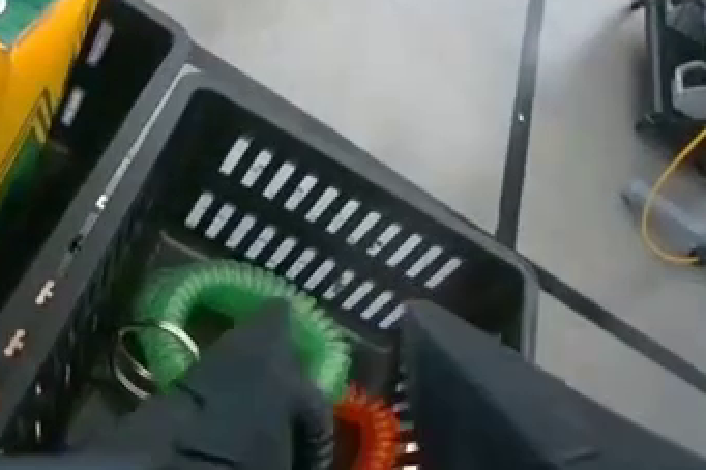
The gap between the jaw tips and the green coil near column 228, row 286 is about 3.3 inches.
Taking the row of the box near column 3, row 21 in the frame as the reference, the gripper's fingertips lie below it.
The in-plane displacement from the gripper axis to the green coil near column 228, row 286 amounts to 1.1 inches left and 1.2 inches down.
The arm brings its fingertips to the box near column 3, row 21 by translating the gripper 2.1 inches left, 1.9 inches up and 0.2 inches forward.
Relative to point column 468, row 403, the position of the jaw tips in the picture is higher.
